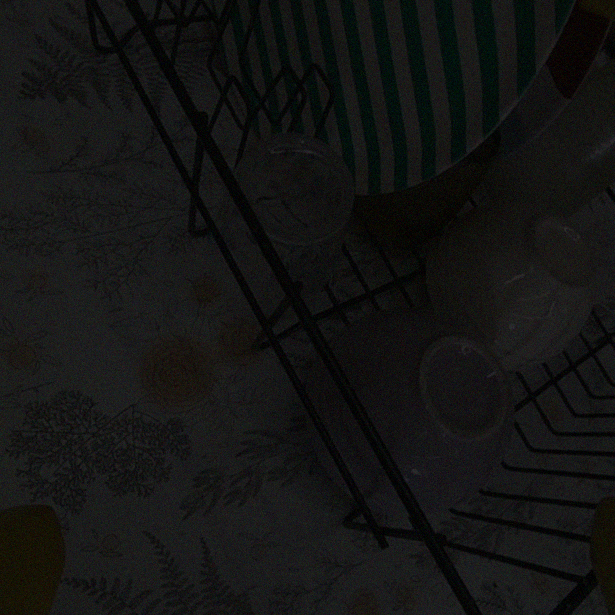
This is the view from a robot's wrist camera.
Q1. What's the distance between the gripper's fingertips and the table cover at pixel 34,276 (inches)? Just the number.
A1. 9.9

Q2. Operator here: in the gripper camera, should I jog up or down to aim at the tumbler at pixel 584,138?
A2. up

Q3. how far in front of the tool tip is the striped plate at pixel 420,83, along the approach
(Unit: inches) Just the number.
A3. 9.2

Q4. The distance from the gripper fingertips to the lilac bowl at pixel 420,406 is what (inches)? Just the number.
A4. 6.2

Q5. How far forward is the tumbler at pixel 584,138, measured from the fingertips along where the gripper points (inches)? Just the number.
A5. 11.8

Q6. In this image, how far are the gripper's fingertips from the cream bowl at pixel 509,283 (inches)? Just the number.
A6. 9.9

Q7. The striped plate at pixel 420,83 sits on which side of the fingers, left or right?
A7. right

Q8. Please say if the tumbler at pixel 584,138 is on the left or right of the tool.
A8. right

